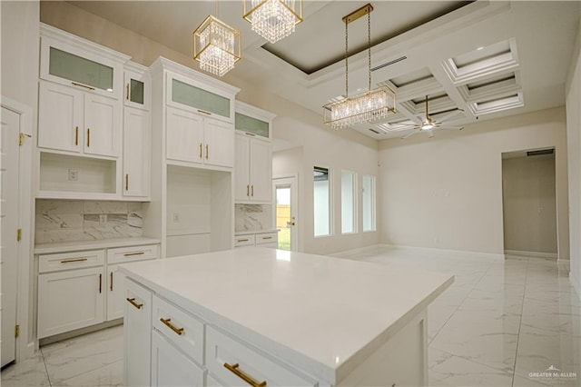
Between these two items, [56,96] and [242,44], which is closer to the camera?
[56,96]

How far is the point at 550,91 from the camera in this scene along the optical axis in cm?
529

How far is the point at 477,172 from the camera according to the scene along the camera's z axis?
7.09m

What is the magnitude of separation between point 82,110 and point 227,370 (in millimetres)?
3021

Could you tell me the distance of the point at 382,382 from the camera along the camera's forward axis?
0.93 metres

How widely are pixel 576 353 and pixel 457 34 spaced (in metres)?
3.55

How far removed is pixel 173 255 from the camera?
3824 mm

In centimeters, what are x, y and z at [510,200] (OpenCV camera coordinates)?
(601, 19, 781)

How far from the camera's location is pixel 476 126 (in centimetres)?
711

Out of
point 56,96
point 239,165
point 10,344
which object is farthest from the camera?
point 239,165

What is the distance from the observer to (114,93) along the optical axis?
309 centimetres

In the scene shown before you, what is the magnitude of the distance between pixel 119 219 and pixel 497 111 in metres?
7.57

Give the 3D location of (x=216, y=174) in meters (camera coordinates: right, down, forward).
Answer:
(-1.07, -0.27, 4.13)

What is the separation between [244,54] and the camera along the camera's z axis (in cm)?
408

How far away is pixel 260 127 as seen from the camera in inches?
184

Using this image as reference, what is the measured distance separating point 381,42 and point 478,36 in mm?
1184

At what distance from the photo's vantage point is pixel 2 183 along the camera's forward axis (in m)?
2.12

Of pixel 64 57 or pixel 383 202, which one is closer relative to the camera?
pixel 64 57

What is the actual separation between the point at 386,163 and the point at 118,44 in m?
7.29

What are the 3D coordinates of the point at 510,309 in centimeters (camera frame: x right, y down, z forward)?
(266, 140, 345)

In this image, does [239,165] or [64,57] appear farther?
[239,165]

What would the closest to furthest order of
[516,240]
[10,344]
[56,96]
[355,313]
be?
[355,313] → [10,344] → [56,96] → [516,240]

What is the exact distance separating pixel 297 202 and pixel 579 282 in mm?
4449
